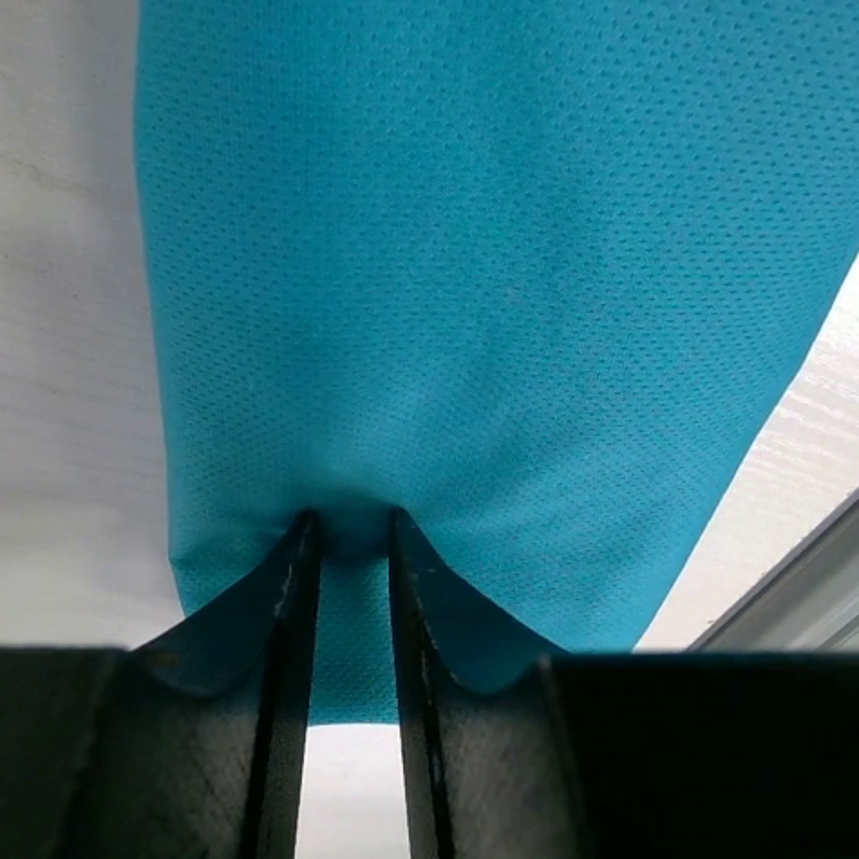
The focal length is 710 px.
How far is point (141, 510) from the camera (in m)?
0.151
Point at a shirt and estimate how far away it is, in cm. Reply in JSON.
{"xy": [498, 272], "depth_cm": 12.1}
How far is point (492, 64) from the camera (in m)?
0.102
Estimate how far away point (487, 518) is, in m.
0.152
